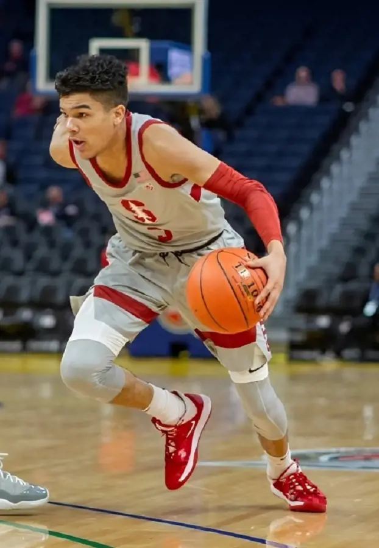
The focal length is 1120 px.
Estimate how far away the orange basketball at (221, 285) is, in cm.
380.3
